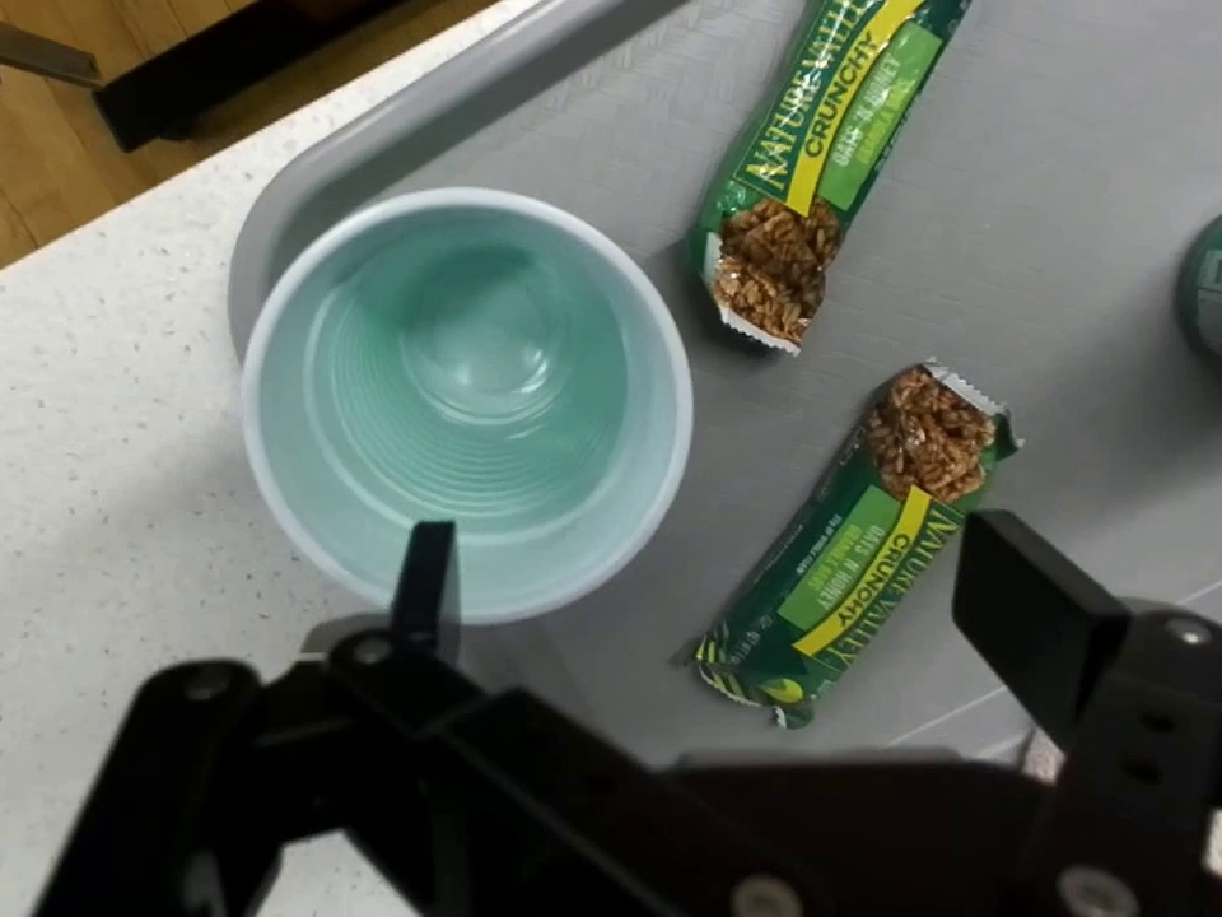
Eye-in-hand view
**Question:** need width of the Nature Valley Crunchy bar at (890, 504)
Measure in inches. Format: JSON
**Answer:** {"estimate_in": 1.7}

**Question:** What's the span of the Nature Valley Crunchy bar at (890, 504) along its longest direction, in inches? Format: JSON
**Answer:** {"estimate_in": 5.2}

